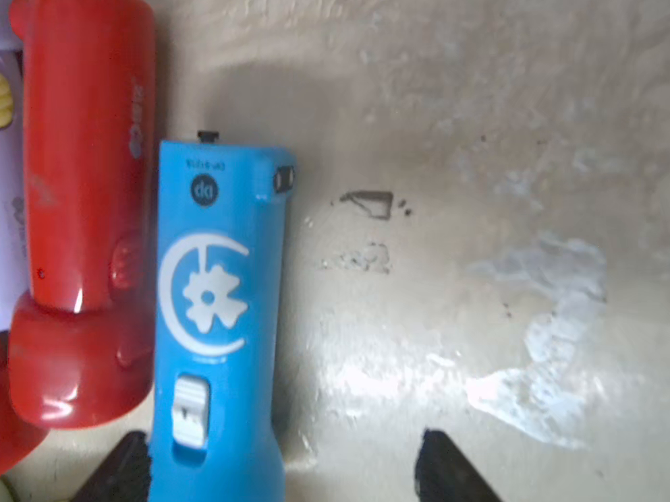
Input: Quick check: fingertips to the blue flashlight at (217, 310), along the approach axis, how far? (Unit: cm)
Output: It's 3.6cm.
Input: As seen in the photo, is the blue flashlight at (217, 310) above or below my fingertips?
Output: In the photo, the blue flashlight at (217, 310) is above the fingertips.
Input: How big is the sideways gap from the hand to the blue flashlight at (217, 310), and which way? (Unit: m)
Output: About 0.019m to the left, I think.
